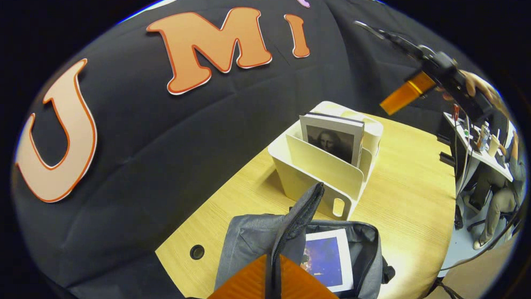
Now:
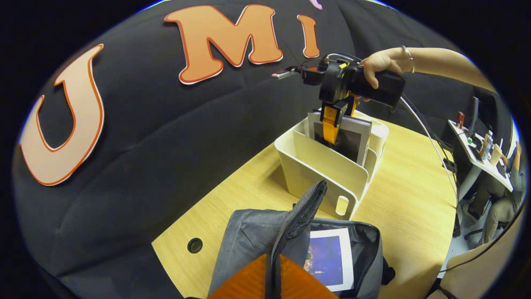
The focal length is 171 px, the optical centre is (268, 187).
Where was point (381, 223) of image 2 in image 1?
[379, 221]
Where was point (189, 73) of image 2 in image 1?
[177, 83]
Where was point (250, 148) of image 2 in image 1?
[245, 153]
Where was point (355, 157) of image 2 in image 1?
[349, 158]
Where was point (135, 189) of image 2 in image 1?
[134, 201]
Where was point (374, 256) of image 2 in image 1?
[374, 256]
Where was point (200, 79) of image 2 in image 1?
[189, 88]
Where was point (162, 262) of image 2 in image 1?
[167, 270]
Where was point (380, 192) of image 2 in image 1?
[377, 190]
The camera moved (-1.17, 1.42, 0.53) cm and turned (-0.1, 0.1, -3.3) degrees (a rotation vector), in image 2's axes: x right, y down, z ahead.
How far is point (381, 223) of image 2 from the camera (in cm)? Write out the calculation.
Same point in image 1: (379, 221)
Lens distortion: too large to triangulate
Estimated depth ≈ 39.8 cm
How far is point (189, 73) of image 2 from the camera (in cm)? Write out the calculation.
Same point in image 1: (177, 83)
Lens distortion: too large to triangulate
Estimated depth ≈ 27.3 cm
